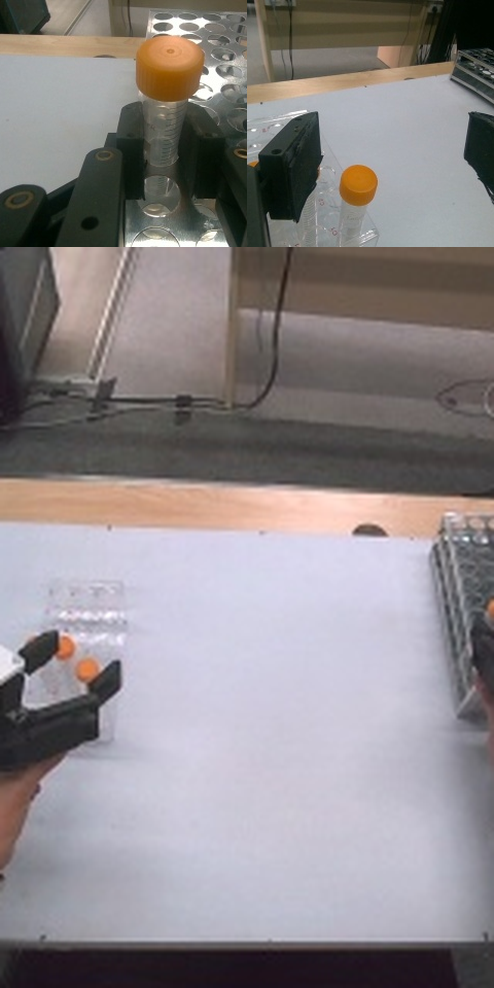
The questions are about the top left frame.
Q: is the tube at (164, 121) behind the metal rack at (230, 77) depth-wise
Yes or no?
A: No.
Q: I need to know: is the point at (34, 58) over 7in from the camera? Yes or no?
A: Yes.
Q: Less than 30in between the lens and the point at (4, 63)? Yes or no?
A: Yes.
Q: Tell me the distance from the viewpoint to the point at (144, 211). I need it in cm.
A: 8.7cm.
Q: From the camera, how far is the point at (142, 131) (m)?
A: 0.078m.
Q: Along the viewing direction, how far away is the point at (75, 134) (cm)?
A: 21.8cm.
